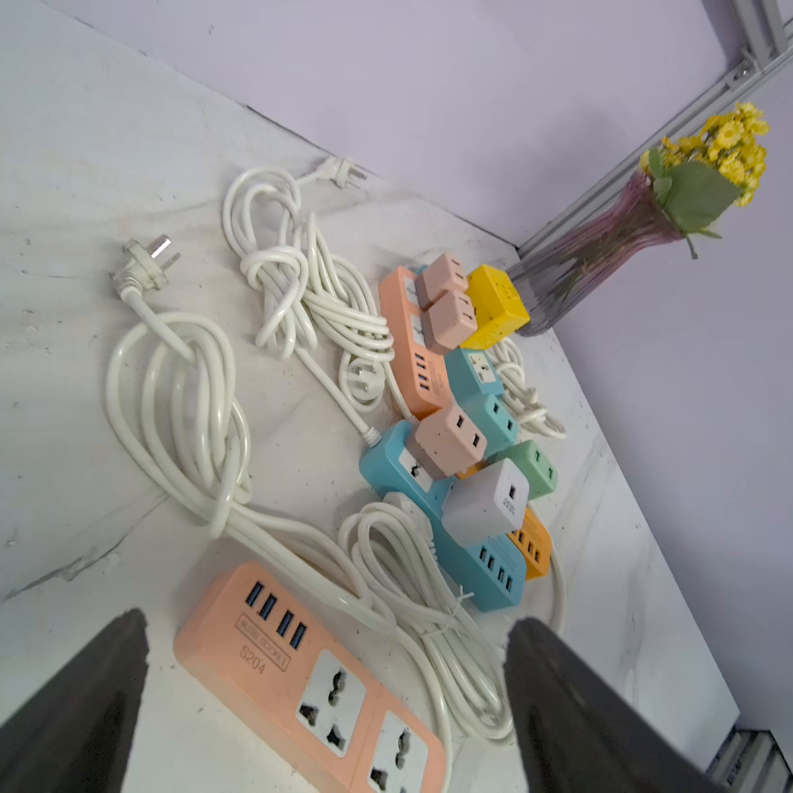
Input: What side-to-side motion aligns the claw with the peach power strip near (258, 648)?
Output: 3.8 cm left
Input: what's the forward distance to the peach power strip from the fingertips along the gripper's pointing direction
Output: roughly 8.2 cm
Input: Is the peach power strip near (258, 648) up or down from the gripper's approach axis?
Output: down
